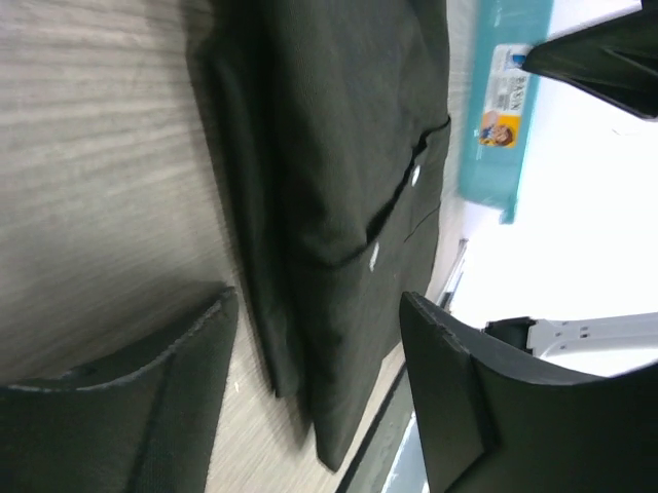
With the gripper held still, toward which side of the image should the pale button at column 375, row 252 be moved to come in line with it? Answer in JSON. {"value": "left"}
In comparison to the pale button at column 375, row 252, how is the black cloth at column 334, row 84 placed relative to the camera: farther or closer? Answer in JSON. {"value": "closer"}
quick one: in the image, would the pale button at column 375, row 252 go down or up to get to the black cloth at column 334, row 84? Answer in JSON. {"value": "up"}
